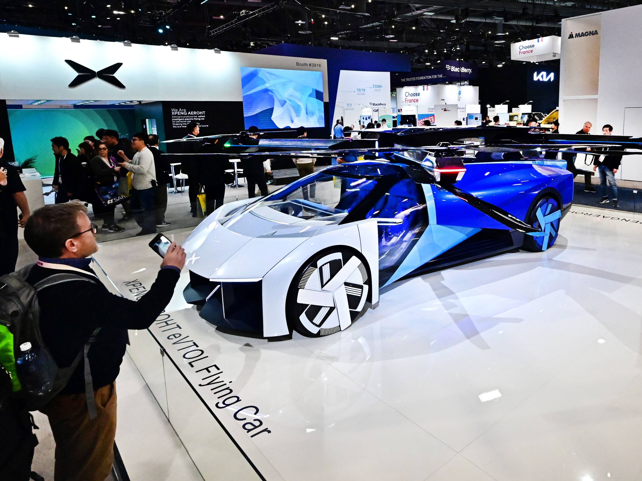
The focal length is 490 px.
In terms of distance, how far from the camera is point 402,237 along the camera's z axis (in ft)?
12.9

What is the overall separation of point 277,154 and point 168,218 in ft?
12.5

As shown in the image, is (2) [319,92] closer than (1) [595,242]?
No

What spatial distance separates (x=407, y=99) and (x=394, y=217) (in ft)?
63.5

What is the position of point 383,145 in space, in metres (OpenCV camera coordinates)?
(0.52, -0.79, 4.12)

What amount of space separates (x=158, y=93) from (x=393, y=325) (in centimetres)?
964

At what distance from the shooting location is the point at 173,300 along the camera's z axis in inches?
159

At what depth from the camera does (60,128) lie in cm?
1395

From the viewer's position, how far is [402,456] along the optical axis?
7.44 feet

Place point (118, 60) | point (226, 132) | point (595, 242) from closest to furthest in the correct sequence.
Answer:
point (595, 242), point (118, 60), point (226, 132)

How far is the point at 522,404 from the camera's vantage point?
8.69ft

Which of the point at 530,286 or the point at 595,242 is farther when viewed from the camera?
the point at 595,242

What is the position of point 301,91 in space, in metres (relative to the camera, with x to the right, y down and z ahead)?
(-0.59, -4.45, 14.52)

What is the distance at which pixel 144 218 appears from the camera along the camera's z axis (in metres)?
6.60

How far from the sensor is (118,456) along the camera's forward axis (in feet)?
7.07

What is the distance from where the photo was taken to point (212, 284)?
132 inches

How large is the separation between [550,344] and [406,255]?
3.88 feet

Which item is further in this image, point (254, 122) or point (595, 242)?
point (254, 122)

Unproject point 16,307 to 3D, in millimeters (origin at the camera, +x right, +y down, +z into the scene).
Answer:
(-882, 193, 1359)

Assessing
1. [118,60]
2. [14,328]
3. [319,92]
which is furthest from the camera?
[319,92]

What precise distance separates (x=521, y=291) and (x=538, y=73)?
1444cm

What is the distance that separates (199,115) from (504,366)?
35.5 ft

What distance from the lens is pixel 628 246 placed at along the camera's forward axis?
5576 millimetres
